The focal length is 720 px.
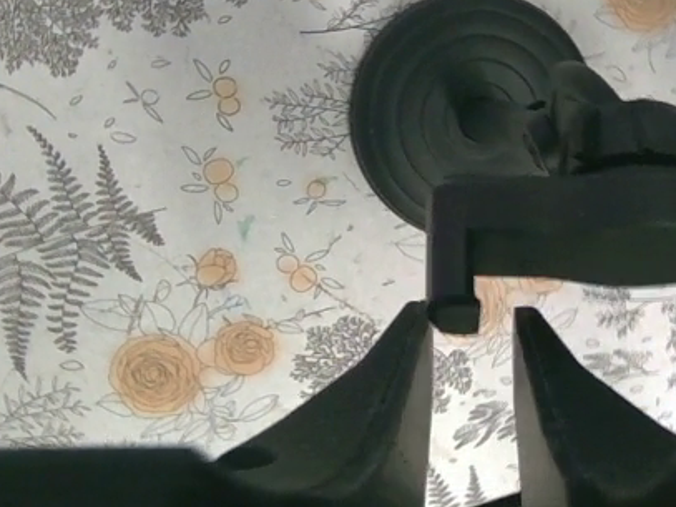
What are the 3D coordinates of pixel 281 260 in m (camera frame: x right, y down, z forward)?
(-0.024, 0.003, 0.339)

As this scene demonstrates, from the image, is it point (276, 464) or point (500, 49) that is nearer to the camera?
point (276, 464)

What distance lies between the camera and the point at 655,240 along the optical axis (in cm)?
11.3

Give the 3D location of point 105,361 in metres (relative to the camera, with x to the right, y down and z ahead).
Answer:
(-0.102, 0.048, 0.351)

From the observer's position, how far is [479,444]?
0.358m

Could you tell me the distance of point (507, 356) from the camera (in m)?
0.348

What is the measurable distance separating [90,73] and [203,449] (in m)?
0.275

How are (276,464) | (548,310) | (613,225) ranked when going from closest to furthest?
(276,464) → (613,225) → (548,310)

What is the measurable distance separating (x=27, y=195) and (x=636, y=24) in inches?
11.07

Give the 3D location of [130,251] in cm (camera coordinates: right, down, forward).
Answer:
(-8.9, -0.1, 34.0)

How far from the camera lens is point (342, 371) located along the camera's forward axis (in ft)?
0.351

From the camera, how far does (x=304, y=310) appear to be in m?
0.344

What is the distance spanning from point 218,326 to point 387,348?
0.782ft

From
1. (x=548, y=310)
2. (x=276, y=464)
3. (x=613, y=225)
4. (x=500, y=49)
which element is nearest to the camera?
(x=276, y=464)

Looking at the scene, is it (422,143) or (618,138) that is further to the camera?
(422,143)

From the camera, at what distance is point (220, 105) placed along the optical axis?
1.065 feet

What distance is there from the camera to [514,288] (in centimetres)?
34.0

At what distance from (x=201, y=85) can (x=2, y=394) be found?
16.4 cm

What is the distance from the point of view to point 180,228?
0.337 metres

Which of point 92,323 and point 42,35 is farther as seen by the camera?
point 92,323

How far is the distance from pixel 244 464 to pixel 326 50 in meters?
0.265

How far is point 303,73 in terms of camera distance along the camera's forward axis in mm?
321

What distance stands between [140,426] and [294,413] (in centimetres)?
28.4
